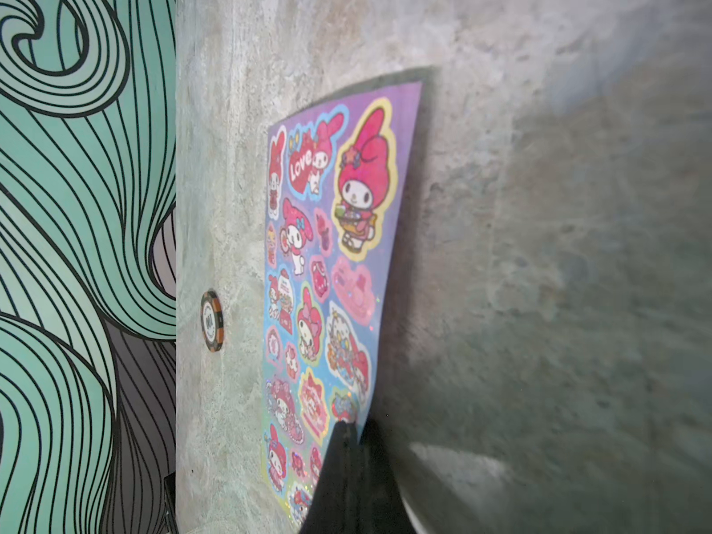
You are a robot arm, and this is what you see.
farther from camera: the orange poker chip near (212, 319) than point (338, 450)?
yes
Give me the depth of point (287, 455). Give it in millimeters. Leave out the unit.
133
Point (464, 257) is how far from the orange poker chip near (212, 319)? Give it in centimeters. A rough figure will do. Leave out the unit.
20
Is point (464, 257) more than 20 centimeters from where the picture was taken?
no
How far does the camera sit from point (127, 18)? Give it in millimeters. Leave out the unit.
255
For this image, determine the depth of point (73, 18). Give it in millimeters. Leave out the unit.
237
